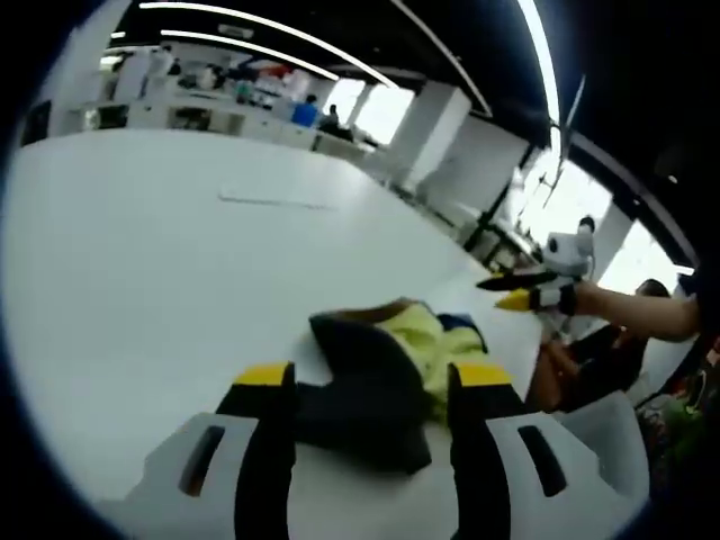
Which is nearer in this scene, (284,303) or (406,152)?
(284,303)

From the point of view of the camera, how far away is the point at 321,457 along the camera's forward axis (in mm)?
136

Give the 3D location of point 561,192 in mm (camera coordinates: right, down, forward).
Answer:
(3218, -1197, 2889)

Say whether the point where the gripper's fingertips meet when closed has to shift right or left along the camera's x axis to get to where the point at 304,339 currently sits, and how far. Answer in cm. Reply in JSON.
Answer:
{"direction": "left", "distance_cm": 6.4}

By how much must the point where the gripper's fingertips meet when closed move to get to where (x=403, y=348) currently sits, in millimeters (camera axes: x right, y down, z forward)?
(32, 22, 74)

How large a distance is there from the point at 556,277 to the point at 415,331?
0.256 m

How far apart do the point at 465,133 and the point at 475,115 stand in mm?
502

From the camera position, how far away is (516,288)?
325 millimetres

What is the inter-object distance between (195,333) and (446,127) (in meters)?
4.522

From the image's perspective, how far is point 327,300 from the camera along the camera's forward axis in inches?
11.66

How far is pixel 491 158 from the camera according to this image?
3.789m

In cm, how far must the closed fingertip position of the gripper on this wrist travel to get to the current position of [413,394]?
6.7

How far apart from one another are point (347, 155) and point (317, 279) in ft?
8.530

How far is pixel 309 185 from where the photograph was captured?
635mm

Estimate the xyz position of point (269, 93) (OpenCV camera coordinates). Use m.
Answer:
(-2.388, -4.076, 4.256)

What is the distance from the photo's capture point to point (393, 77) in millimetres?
4066

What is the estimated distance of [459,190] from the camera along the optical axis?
4223 millimetres

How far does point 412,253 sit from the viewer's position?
1.827 feet

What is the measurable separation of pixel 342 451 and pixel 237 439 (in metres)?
0.141

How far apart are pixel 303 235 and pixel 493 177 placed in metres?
4.470

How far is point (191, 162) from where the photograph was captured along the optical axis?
453mm

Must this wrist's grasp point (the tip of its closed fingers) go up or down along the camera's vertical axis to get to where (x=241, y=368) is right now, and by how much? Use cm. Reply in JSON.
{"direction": "down", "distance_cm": 3.8}

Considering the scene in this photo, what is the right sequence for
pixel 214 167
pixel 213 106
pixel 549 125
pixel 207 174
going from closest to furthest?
pixel 207 174, pixel 214 167, pixel 213 106, pixel 549 125

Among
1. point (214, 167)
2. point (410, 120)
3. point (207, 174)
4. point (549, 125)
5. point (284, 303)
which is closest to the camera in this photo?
point (284, 303)

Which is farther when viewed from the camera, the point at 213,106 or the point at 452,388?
the point at 213,106

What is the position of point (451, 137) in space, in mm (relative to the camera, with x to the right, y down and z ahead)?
(1551, -2388, 3858)

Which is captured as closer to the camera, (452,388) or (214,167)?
(452,388)
